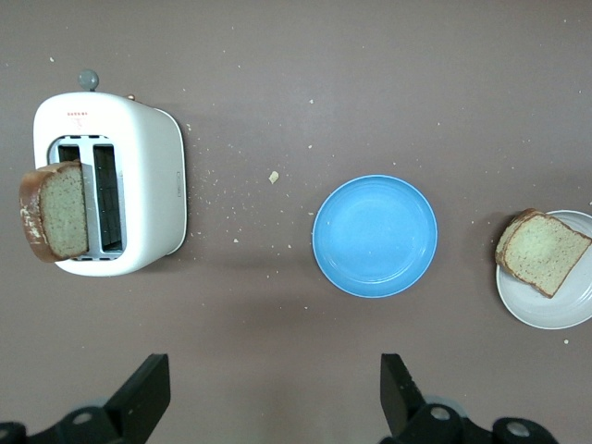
* **the point at 563,129 depth (from camera):** 56.5 cm.
* **the point at 489,254 depth (from camera):** 59.6 cm.
* **the point at 239,83 depth (from camera):** 55.7 cm.
* **the point at 60,313 depth (from camera):** 61.3 cm.
* **the point at 213,181 depth (from camera):** 57.9 cm.
